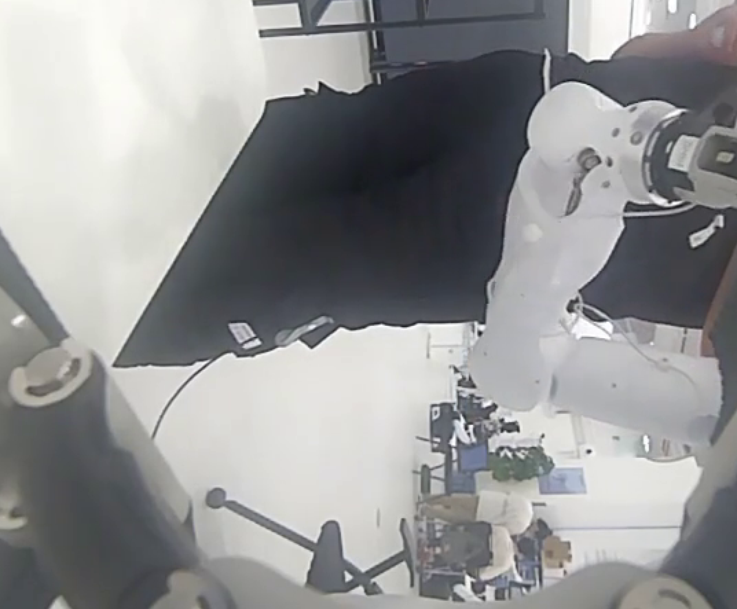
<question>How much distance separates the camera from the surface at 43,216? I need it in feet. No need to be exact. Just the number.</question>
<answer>1</answer>
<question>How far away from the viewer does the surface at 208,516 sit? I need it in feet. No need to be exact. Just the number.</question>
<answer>7</answer>
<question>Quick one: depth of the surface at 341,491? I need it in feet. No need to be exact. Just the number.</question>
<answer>13</answer>
